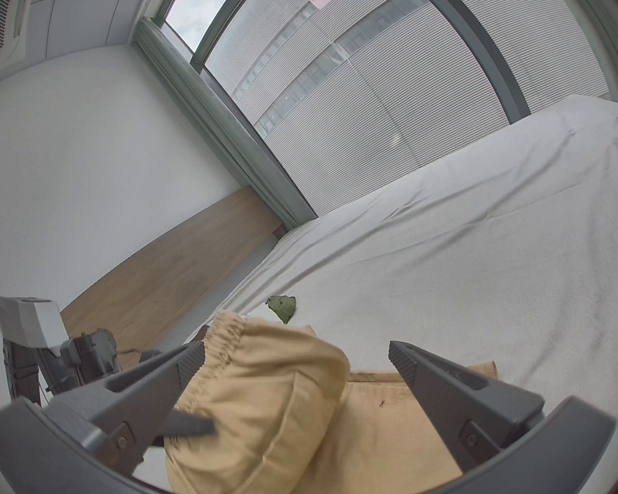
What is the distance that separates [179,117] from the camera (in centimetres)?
117.5

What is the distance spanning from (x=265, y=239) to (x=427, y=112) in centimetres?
124.3

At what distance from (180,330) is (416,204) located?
1123 mm

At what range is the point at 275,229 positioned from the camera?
4.729ft

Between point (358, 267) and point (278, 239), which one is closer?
point (358, 267)

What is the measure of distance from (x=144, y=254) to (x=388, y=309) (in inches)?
42.12

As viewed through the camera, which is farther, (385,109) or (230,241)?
(230,241)

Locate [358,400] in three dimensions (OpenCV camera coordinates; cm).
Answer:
(6.1, 18.2, 19.9)

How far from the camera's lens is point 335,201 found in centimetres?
133.8

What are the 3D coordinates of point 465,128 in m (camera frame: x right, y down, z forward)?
(0.801, -0.589, 0.762)

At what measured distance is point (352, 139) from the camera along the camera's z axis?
1.073 m

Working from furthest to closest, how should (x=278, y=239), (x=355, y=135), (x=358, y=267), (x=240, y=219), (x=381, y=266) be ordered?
(x=278, y=239), (x=240, y=219), (x=355, y=135), (x=358, y=267), (x=381, y=266)

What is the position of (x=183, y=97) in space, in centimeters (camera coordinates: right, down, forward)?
(-93.0, -112.8, 110.6)

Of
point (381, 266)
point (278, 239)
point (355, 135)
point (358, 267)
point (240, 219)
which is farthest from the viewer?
point (278, 239)

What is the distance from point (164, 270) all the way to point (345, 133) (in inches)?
48.89

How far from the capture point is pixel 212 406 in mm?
107

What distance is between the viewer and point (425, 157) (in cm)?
93.5

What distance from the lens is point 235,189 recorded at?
1.380 meters

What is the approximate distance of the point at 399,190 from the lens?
80.1 cm

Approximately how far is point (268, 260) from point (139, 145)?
113.3 centimetres

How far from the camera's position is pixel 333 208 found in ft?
4.491

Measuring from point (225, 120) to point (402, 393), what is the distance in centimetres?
153.2
